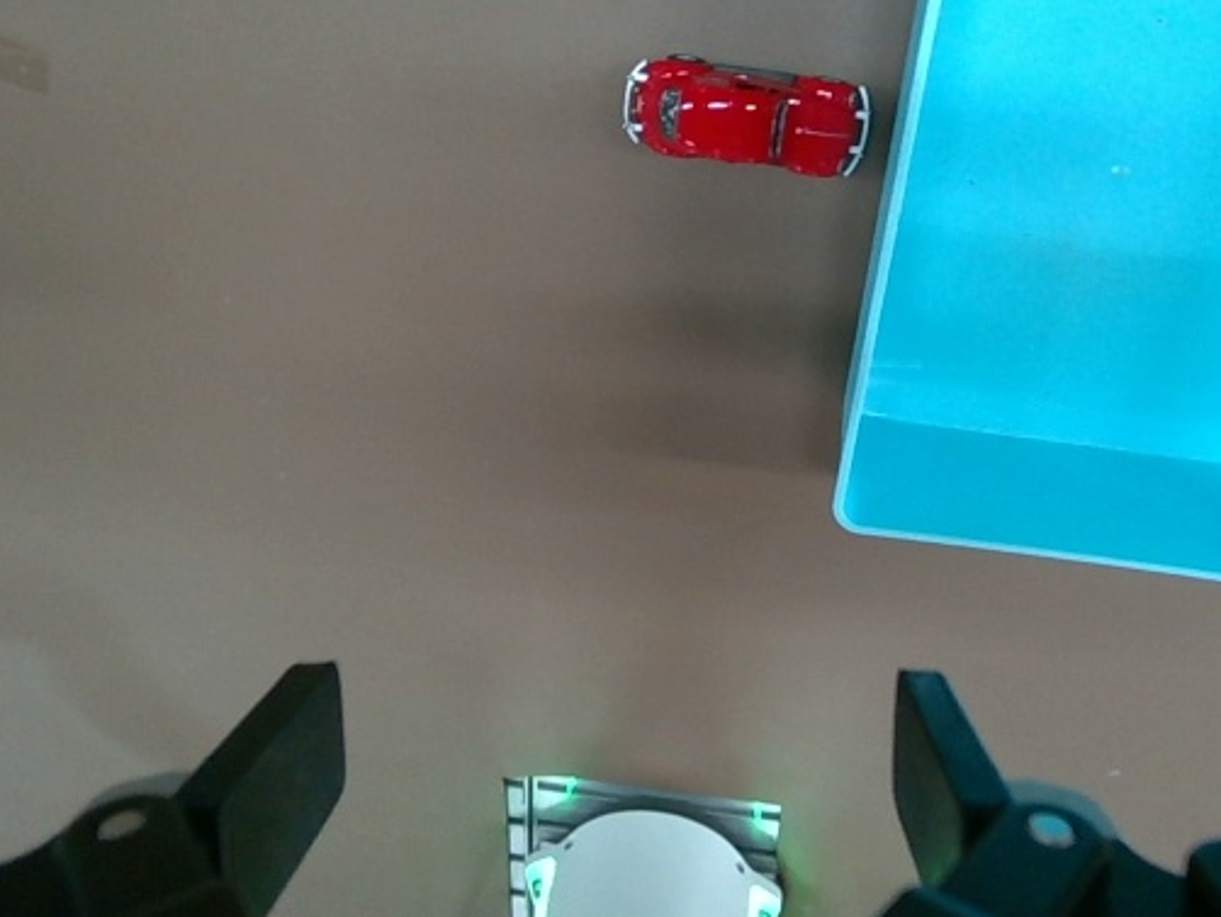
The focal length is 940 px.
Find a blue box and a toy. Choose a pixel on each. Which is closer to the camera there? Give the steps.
Blue box: pixel (1161, 336), depth ≈ 48.9 cm
Toy: pixel (691, 105), depth ≈ 43.3 cm
Comparison: 43.3 < 48.9
Closer to the camera: toy
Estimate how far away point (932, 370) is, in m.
0.51
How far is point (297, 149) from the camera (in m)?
0.49
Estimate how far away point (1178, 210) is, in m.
0.46
